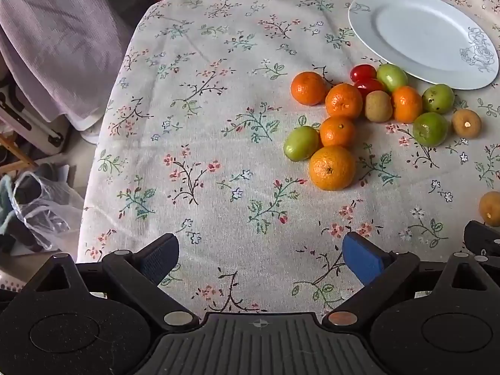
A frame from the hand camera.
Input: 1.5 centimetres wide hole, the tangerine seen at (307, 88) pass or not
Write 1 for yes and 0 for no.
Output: 0
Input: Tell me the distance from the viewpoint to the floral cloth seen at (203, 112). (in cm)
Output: The floral cloth seen at (203, 112) sits about 26.8 centimetres away.
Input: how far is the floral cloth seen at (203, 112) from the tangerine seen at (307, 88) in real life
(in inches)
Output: Looks like 4.1 inches.
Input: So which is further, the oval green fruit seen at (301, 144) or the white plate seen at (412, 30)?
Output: The white plate, it's more distant.
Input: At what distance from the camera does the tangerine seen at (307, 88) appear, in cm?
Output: About 23.5 centimetres.
